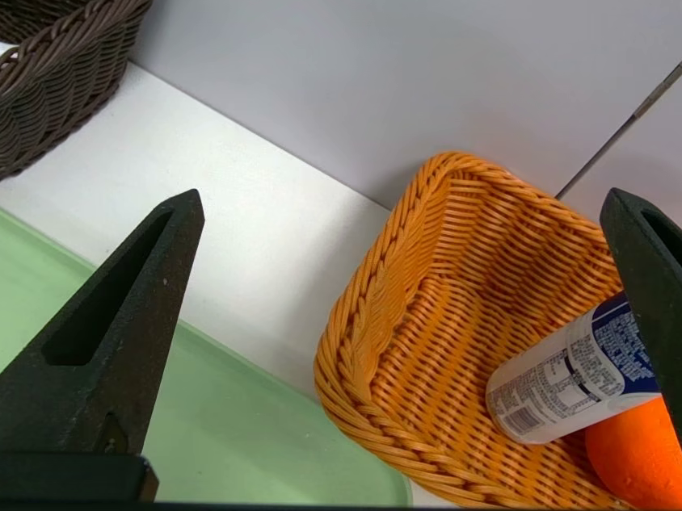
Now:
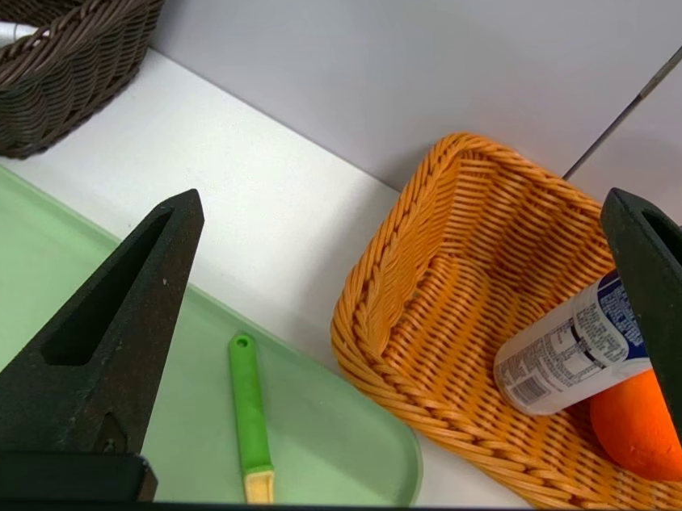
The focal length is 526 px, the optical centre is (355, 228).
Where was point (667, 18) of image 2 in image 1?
[662, 38]
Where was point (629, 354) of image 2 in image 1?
[625, 389]
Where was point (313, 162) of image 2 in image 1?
[300, 180]
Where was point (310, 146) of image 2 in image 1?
[297, 163]
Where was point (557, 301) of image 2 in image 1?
[552, 323]
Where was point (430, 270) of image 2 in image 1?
[420, 293]
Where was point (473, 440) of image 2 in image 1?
[463, 484]
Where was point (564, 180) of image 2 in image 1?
[556, 200]
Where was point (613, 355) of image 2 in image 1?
[609, 389]
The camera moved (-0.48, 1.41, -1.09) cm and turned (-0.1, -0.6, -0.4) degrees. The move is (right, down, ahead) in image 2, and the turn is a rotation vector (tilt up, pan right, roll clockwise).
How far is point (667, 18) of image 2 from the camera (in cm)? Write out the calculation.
In image 1: (662, 38)
Lens distortion: small
Without the rotation = (662, 38) rotated by (0.1, 0.6, 0.4) degrees = (671, 38)
Parallax in y = 38 − 18 = 20 px
Pixels from centre = 38 − 228 = -190 px
Depth = (focal length × move down − pixels from centre × move ahead) / parallax = (526 × 1.41 − (-190) × (-1.09)) / 20 = (741.66 − 207.1) / 20 = 534.56 / 20 = 26.7 cm
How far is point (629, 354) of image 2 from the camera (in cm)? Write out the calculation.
In image 1: (625, 389)
Lens distortion: small
Without the rotation = (625, 389) rotated by (0.1, 0.6, 0.4) degrees = (631, 391)
Parallax in y = 391 − 354 = 37 px
Pixels from centre = 391 − 228 = 163 px
Depth = (focal length × move down − pixels from centre × move ahead) / parallax = (526 × 1.41 − 163 × (-1.09)) / 37 = (741.66 − (-177.67)) / 37 = 919.33 / 37 = 24.8 cm
